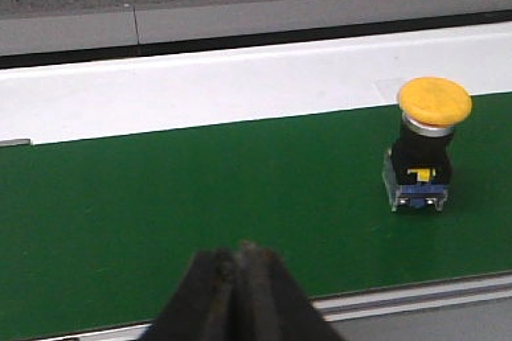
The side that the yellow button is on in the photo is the right.
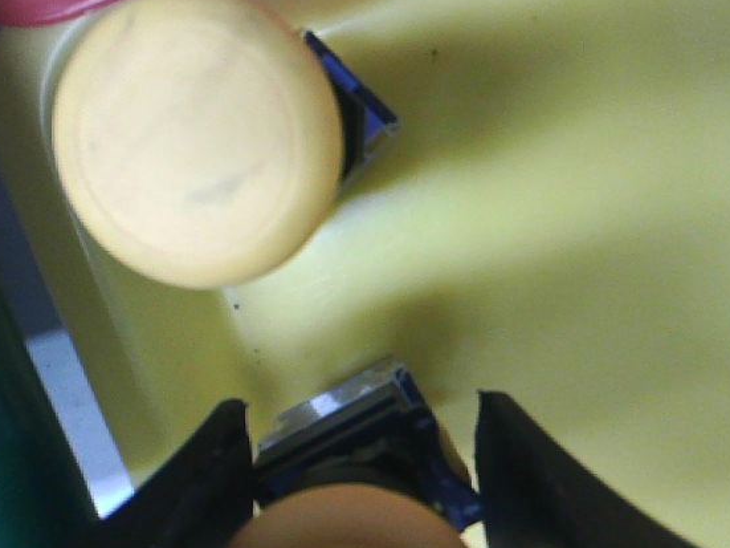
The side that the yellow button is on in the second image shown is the left.
